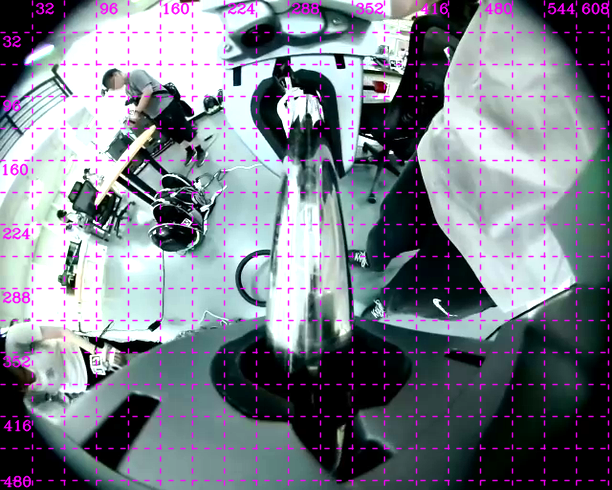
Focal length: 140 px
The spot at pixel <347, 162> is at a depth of 11.6 centimeters.
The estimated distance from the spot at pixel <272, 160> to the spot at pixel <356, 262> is 87.2 centimeters.
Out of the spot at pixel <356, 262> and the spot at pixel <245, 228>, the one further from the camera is the spot at pixel <245, 228>.
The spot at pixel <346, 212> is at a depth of 103.2 centimeters.
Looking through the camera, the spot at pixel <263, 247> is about 101.0 centimeters away.
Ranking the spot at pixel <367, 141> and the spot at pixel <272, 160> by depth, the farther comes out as the spot at pixel <367, 141>.
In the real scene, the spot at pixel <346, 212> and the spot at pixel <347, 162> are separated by 96.4 centimeters, point to point.
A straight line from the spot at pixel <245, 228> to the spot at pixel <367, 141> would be 149.2 centimeters long.
